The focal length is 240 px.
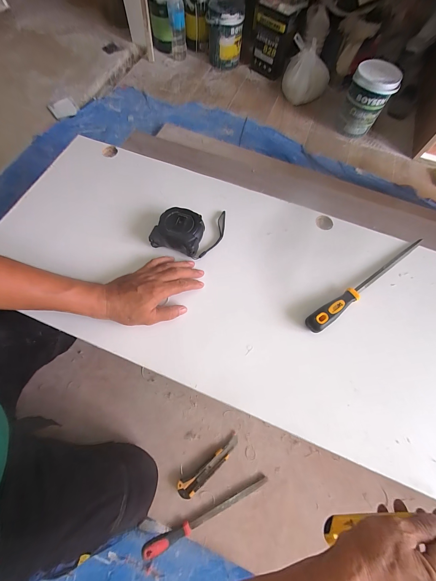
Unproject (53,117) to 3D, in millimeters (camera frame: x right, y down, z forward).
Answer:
(-718, -755, 1031)

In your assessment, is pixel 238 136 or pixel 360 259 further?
pixel 238 136

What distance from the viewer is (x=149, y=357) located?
0.373m

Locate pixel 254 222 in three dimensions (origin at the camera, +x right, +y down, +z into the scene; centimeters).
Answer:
(7.2, -13.4, 46.4)

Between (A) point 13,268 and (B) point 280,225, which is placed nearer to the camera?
(A) point 13,268

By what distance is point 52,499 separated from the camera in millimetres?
386

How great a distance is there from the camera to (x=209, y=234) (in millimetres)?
454

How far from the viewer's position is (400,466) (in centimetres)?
32.0

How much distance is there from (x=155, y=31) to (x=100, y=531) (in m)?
1.982

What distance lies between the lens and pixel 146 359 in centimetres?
37.2

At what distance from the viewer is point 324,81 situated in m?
1.151

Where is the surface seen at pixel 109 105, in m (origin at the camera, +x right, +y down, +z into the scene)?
(-0.505, -0.866, 1.102)

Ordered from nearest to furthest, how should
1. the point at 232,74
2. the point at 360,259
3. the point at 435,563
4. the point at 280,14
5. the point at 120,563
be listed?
the point at 435,563 → the point at 360,259 → the point at 120,563 → the point at 280,14 → the point at 232,74

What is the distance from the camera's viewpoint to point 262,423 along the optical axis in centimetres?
59.3

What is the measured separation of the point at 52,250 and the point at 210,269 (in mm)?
298

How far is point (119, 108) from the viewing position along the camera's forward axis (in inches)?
42.84

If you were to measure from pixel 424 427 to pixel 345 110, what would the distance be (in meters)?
1.267

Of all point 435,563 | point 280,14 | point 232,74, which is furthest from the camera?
point 232,74

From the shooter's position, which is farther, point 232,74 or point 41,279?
point 232,74

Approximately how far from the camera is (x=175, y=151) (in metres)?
0.574

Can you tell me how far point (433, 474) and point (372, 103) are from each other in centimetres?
125.1

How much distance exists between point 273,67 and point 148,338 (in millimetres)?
1562

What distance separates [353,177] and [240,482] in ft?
3.873
